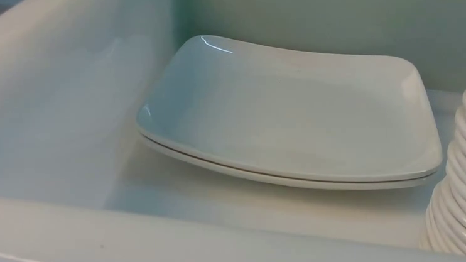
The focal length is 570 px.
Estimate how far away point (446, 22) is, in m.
0.573
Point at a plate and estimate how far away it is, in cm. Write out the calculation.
Pixel: (271, 111)
Edges: (149, 95), (436, 128)
Size in the image = sqrt((436 - 149)^2 + (128 - 95)^2) = 289 px
Physical size ≈ 24.6 cm
Distance = focal length * physical size / size in the image = 570 * 24.6 / 289 = 48.5 cm
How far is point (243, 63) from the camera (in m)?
0.590
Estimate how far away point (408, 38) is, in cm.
58.5
